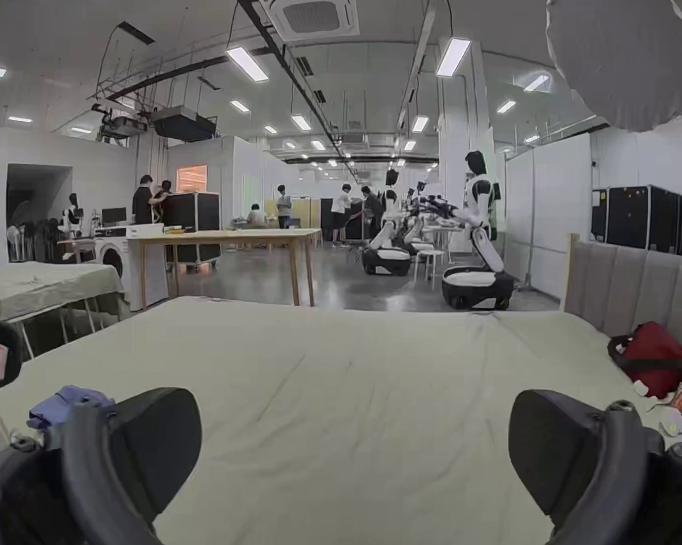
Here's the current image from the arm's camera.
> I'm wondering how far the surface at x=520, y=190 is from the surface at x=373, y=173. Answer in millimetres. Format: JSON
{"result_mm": 5132}
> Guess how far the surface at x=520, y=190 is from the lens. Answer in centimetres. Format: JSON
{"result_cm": 314.2}
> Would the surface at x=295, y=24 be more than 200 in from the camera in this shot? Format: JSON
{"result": false}
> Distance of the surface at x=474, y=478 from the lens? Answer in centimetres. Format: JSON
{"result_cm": 35.6}
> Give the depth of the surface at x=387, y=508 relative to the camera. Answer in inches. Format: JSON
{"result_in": 12.8}
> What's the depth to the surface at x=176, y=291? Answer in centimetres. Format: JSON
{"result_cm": 304.7}
